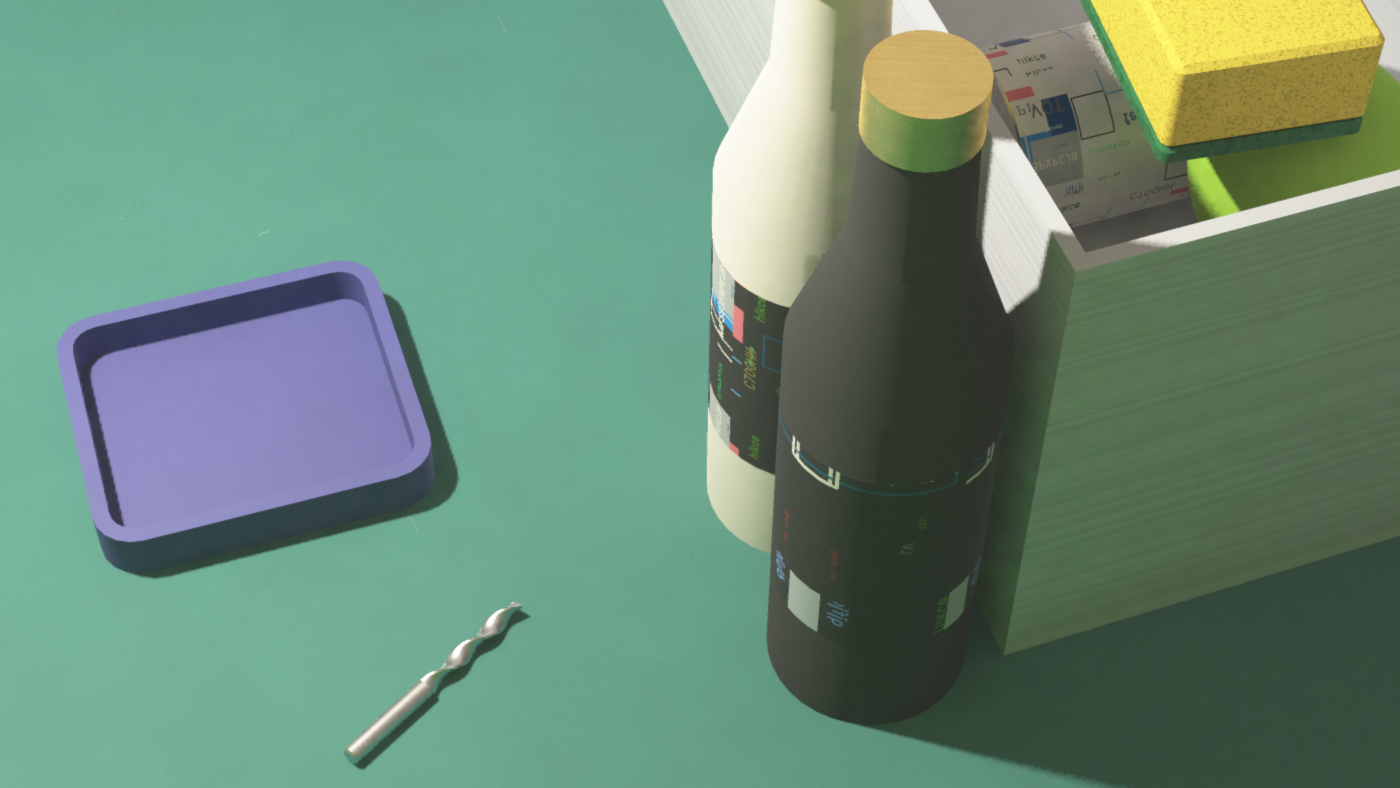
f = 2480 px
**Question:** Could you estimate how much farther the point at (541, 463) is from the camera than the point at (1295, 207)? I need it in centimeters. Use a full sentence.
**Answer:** From the camera, the point at (541, 463) is more distant than the point at (1295, 207) by 16.1 cm.

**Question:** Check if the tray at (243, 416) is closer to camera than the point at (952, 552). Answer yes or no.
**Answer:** no

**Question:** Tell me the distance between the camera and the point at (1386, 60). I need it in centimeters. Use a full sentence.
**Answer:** The point at (1386, 60) lies at roughly 91.0 cm from the camera.

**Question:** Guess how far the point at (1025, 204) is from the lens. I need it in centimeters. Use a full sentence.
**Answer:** The depth at the point at (1025, 204) is 63.4 cm.

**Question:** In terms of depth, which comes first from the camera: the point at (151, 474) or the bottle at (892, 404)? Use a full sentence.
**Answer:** Checking the point at (151, 474) against the bottle at (892, 404), the one with less depth is the bottle at (892, 404).

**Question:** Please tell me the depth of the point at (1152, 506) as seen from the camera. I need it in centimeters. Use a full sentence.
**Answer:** The camera sees the point at (1152, 506) at a depth of 71.0 cm.

